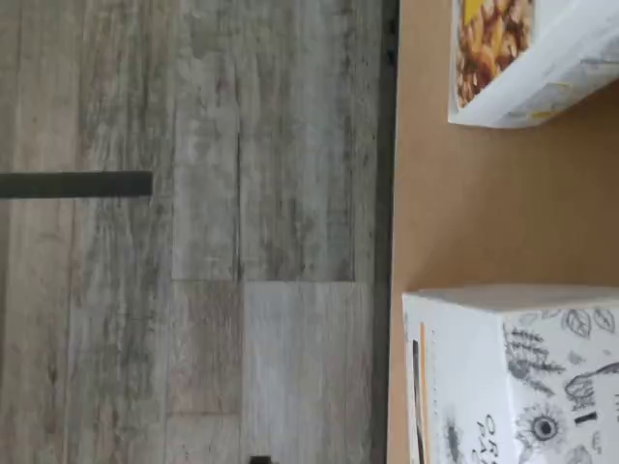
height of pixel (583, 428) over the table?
around 0.186 metres
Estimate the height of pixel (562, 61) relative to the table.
around 0.119 metres
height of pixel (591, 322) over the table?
around 0.185 metres
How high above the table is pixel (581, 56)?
around 0.126 metres
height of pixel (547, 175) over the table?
around 0.000 metres
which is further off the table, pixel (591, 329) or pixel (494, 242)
pixel (591, 329)
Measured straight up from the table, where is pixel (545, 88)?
around 0.084 metres
